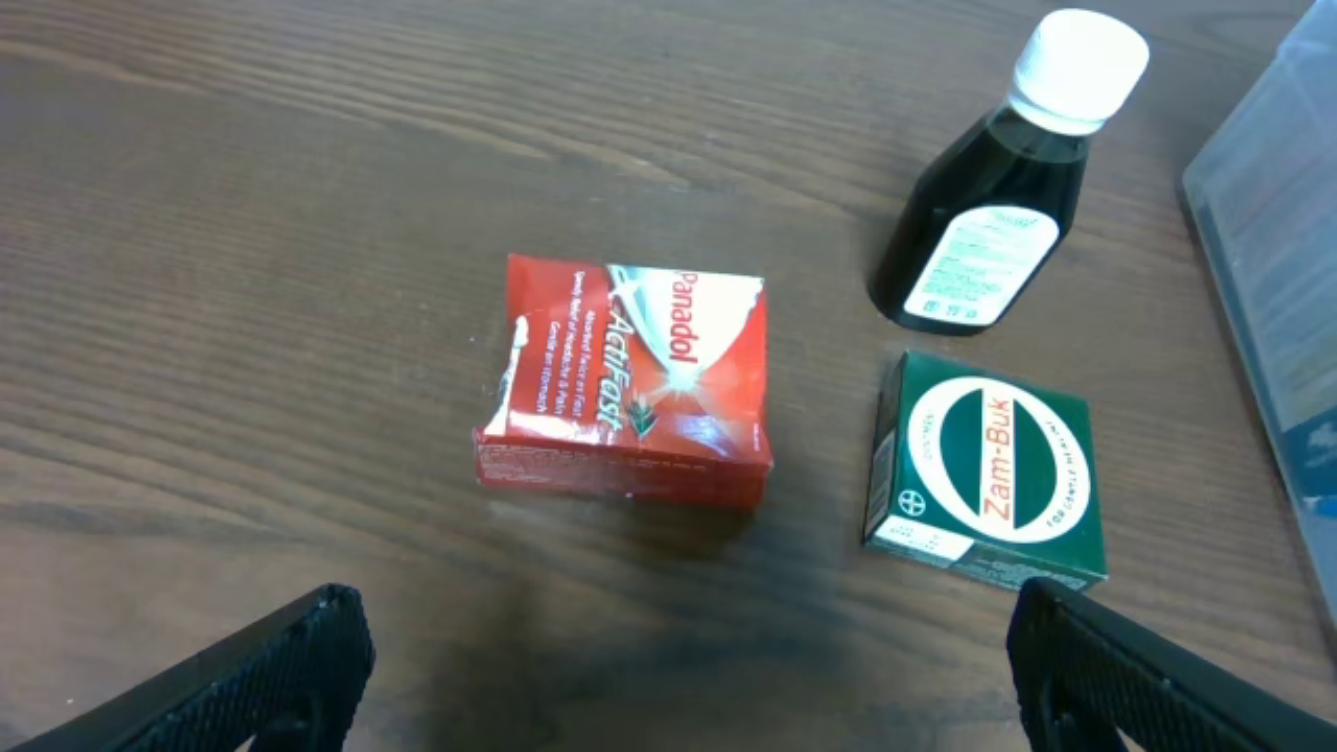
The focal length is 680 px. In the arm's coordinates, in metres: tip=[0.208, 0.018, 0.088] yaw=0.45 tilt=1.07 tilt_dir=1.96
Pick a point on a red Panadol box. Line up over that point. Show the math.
Red Panadol box: at (629, 381)
Going straight down, the gripper lands at: (627, 725)
Error right in the picture ≈ -0.004 m
Error up in the picture ≈ 0.085 m
Picture right, in the arm's axes = (cos(yaw), sin(yaw)) = (cos(0.45), sin(0.45)) = (0.900, 0.435)
Picture up, in the arm's axes = (-sin(yaw), cos(yaw)) = (-0.435, 0.900)
Move = error right × picture right + error up × picture up = -0.004 × (0.900, 0.435) + 0.085 × (-0.435, 0.900) = (-0.041, 0.075) m
Goal = tip + move = (0.208, 0.018) + (-0.041, 0.075) = (0.167, 0.093) m
Distance to move = √((-0.041)² + 0.075²) = 0.085 m
Lined up already (within 0.02 m)? 0.085 ≥ 0.02, so no
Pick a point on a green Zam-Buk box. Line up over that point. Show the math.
Green Zam-Buk box: at (987, 464)
Going straight down, the gripper lands at: (627, 725)
Error right in the picture ≈ 0.103 m
Error up in the picture ≈ 0.068 m
Picture right, in the arm's axes = (cos(yaw), sin(yaw)) = (cos(0.45), sin(0.45)) = (0.900, 0.435)
Picture up, in the arm's axes = (-sin(yaw), cos(yaw)) = (-0.435, 0.900)
Move = error right × picture right + error up × picture up = 0.103 × (0.900, 0.435) + 0.068 × (-0.435, 0.900) = (0.063, 0.106) m
Goal = tip + move = (0.208, 0.018) + (0.063, 0.106) = (0.271, 0.124) m
Distance to move = √(0.063² + 0.106²) = 0.123 m
Lined up already (within 0.02 m)? 0.123 ≥ 0.02, so no
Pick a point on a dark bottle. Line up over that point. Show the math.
Dark bottle: at (993, 199)
Going straight down, the gripper lands at: (627, 725)
Error right in the picture ≈ 0.103 m
Error up in the picture ≈ 0.138 m
Picture right, in the arm's axes = (cos(yaw), sin(yaw)) = (cos(0.45), sin(0.45)) = (0.900, 0.435)
Picture up, in the arm's axes = (-sin(yaw), cos(yaw)) = (-0.435, 0.900)
Move = error right × picture right + error up × picture up = 0.103 × (0.900, 0.435) + 0.138 × (-0.435, 0.900) = (0.033, 0.169) m
Goal = tip + move = (0.208, 0.018) + (0.033, 0.169) = (0.241, 0.187) m
Distance to move = √(0.033² + 0.169²) = 0.172 m
Lined up already (within 0.02 m)? 0.172 ≥ 0.02, so no
